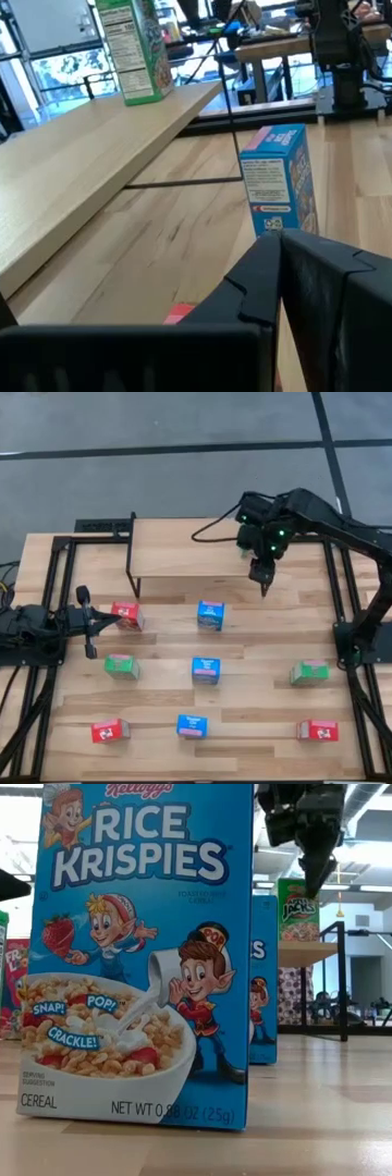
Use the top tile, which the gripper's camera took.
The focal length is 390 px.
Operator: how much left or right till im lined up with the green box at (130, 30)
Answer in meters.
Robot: 0.132 m left or so.
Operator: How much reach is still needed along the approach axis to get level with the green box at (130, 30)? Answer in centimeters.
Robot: Something like 35.2 cm.
